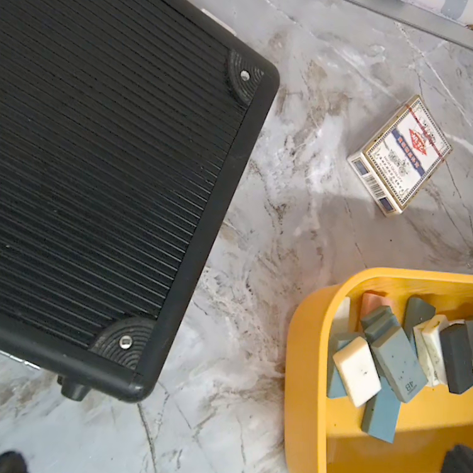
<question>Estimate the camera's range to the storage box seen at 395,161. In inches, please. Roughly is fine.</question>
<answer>about 14 in</answer>
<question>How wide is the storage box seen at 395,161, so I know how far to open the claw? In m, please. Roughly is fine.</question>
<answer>about 0.06 m</answer>
